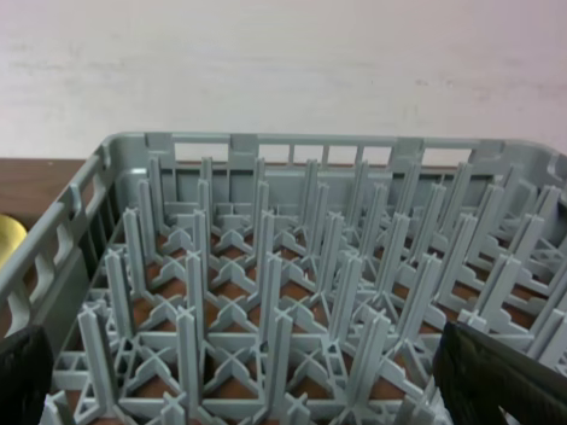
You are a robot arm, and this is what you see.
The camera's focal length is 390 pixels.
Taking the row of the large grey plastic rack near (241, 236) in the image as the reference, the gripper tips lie below it.
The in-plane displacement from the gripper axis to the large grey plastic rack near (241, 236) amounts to 0.004 m right and 0.122 m down.
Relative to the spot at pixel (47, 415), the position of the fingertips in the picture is higher.
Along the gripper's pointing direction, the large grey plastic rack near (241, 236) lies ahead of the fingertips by 0.296 m.
